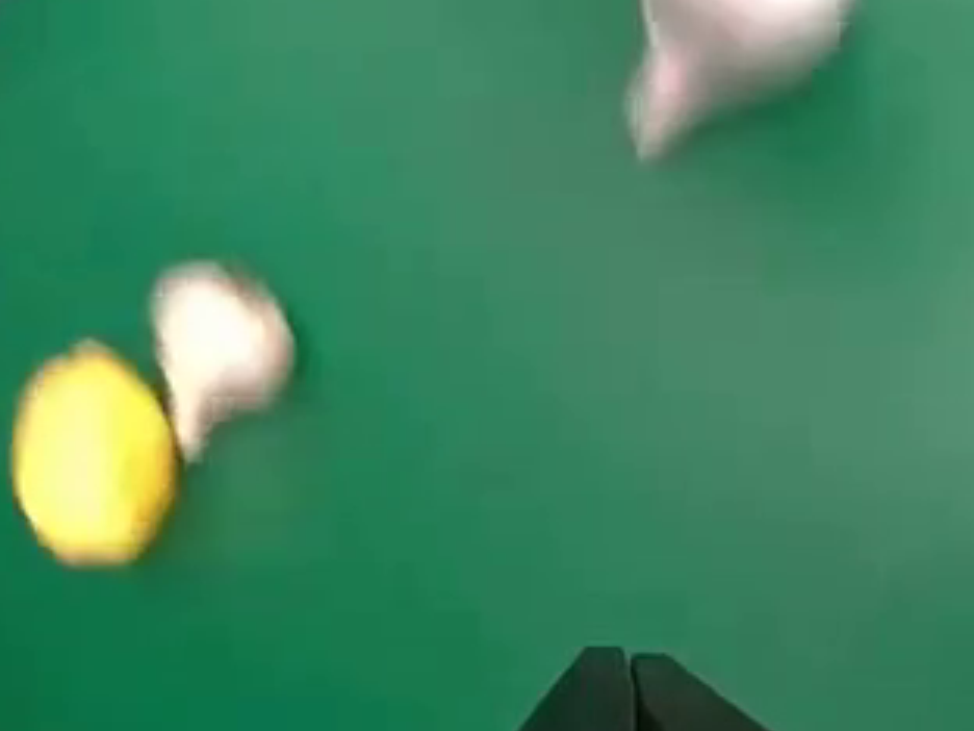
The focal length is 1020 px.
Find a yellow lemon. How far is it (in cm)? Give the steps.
Location: (88, 445)
Endpoints: (95, 345), (95, 563)
Size in the image = 563 − 345 = 218 px
Real size ≈ 7.8 cm
Distance = focal length × real size / size in the image = 1020 × 7.8 / 218 = 36.5 cm
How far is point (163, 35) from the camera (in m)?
0.386
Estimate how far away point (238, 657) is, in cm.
35.8
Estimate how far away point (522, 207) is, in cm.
31.5
